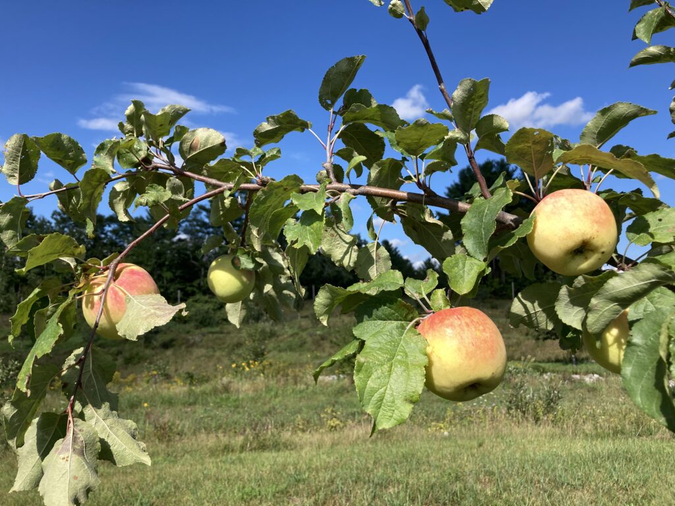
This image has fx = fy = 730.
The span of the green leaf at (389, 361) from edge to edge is 5.0 centimetres.
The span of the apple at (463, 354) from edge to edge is 7.4 centimetres.
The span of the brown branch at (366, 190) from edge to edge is 1.0 centimetres.
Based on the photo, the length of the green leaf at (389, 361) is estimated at 9.0 centimetres.
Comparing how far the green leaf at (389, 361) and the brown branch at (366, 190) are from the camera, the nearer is the green leaf.
